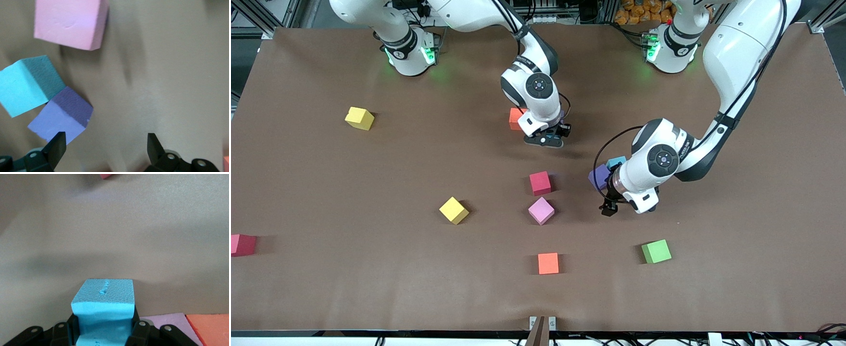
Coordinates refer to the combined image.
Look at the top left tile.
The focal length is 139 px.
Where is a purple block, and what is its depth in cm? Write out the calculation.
Location: (61, 116)
Edge pixels: (46, 105), (79, 134)
Apparent size = sqrt((79 - 46)^2 + (134 - 105)^2) = 44 px
True size ≈ 5.9 cm
Distance = focal length * true size / apparent size = 139 * 5.9 / 44 = 18.6 cm
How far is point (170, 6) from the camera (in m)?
0.19
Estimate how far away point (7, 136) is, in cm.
27.1
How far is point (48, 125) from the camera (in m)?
0.19
